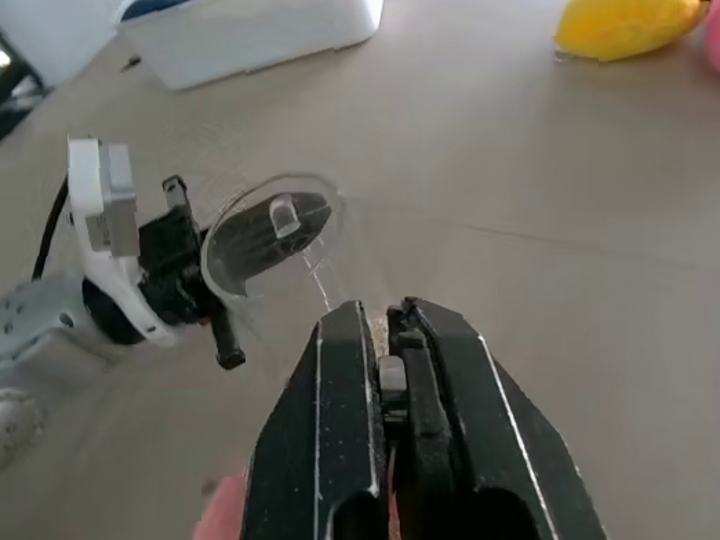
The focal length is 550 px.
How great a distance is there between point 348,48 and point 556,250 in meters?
0.305

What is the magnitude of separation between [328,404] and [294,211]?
7.38 inches

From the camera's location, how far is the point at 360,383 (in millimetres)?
67

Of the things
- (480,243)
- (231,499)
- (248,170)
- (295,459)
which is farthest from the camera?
(248,170)

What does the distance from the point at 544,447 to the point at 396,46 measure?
18.19 inches

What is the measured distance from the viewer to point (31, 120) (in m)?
0.673

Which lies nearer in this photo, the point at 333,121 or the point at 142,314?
the point at 142,314

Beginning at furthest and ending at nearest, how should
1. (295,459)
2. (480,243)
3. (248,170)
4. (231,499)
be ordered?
(248,170)
(480,243)
(231,499)
(295,459)

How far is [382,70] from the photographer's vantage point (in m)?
0.458

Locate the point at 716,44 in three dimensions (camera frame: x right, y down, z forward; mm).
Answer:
(194, -123, 309)

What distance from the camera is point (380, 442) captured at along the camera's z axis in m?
0.060

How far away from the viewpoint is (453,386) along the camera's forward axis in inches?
2.67

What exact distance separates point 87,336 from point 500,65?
1.084ft

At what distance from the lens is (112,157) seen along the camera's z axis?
22.9 centimetres

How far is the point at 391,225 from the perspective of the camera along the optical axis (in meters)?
0.339

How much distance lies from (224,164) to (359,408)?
421 mm

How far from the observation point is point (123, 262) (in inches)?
9.30

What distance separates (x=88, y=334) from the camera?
258mm

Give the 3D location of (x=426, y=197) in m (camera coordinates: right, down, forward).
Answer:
(0.041, -0.045, 0.344)

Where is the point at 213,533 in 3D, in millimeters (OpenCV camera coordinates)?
(-58, 105, 210)

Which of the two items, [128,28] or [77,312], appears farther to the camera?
[128,28]

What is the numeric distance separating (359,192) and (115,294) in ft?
0.586
